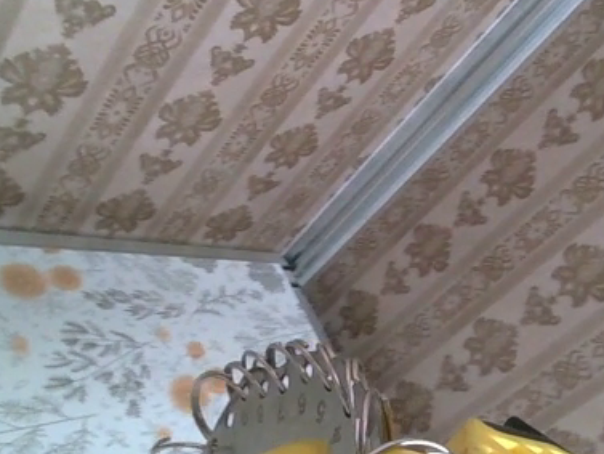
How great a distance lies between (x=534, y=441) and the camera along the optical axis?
130mm

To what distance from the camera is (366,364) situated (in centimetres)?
81.4

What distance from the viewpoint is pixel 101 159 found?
0.608m

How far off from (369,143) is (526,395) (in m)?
0.347

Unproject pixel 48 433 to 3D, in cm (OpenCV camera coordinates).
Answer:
(-19.4, 15.9, 49.0)

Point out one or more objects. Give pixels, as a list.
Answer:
- keyring (284, 392)

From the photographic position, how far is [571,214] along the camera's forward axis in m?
0.642

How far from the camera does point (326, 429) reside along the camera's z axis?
204 millimetres

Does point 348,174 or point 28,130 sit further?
point 348,174

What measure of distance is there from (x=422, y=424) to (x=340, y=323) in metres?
0.178

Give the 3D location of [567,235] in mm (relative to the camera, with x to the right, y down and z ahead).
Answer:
(282, 8, 643)

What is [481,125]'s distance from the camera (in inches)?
28.64

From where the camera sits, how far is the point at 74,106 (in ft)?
1.798

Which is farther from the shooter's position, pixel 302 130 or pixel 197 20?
pixel 302 130

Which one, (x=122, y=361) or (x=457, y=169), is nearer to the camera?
(x=122, y=361)

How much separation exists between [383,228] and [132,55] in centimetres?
40.4

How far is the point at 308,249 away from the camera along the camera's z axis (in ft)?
2.868

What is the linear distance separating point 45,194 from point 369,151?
0.377m
